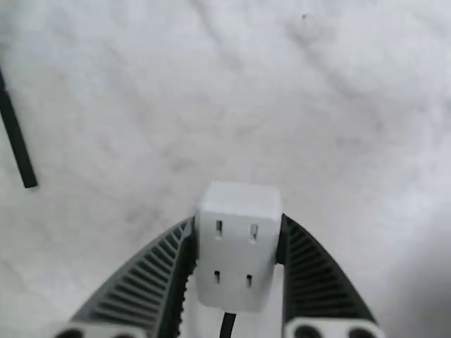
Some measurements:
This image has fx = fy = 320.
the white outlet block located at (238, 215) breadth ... 2.7 centimetres
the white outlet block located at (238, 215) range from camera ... 10.6 centimetres
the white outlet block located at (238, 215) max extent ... 4.9 centimetres
